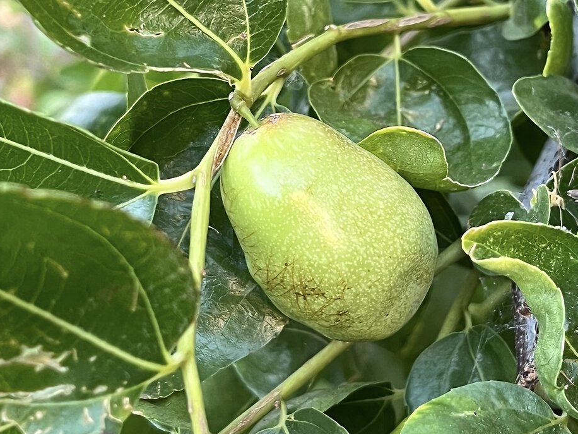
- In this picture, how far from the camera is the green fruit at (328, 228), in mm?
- approx. 150 mm
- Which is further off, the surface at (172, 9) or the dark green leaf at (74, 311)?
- the surface at (172, 9)
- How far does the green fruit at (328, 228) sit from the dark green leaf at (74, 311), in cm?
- approx. 4.1 cm
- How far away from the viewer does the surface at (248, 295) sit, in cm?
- approx. 16.8 cm
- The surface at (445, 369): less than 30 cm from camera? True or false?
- true
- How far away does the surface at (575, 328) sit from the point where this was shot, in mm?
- approx. 148 mm
